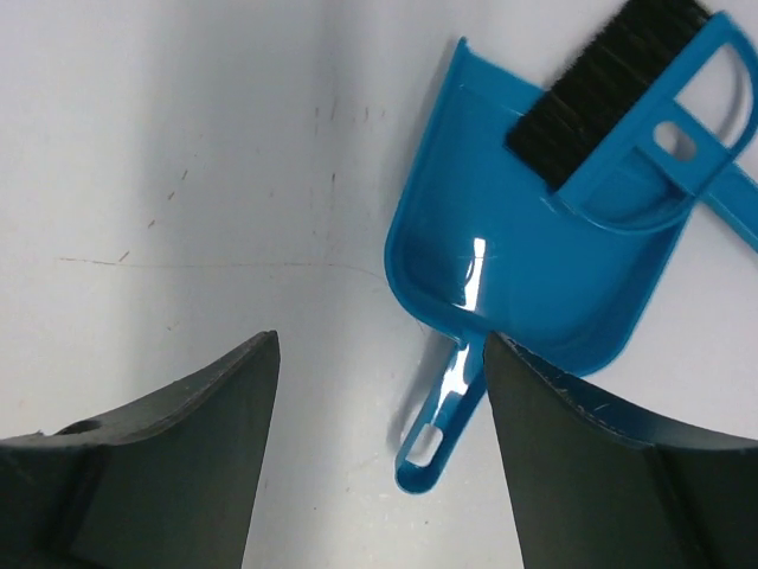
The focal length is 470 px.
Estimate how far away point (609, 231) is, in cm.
20.9
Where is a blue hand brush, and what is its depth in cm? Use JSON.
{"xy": [593, 125], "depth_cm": 19.5}
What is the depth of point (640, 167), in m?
0.206
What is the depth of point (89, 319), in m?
0.207
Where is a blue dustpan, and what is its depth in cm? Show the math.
Pixel: (482, 255)
Edge pixels: (387, 242), (617, 354)
Size in pixels = √((617 − 387)² + (354 − 242)²) = 256 px
Real size ≈ 11.2 cm
Distance from the camera = focal length × real size ÷ size in pixels = 470 × 11.2 ÷ 256 = 20.6 cm
